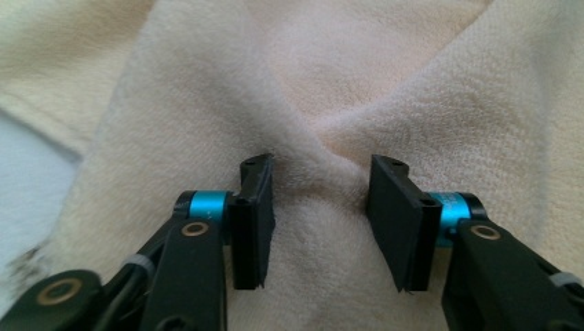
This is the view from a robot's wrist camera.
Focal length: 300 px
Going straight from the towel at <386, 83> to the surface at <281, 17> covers 7.0 centimetres.
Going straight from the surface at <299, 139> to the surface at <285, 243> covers 3.8 centimetres.
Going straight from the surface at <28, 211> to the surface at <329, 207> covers 10.6 centimetres.
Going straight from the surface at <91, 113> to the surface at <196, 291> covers 10.1 centimetres.
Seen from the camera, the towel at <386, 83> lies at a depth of 14.5 centimetres.
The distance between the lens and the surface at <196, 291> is 5.4 centimetres.
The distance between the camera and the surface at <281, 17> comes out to 16.6 centimetres.
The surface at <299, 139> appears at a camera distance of 11.0 centimetres.
